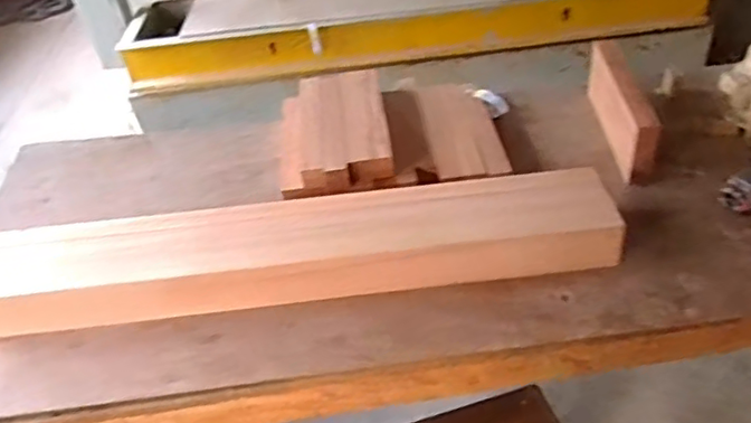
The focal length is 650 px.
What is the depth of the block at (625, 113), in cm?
129.2
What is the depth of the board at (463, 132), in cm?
136.4
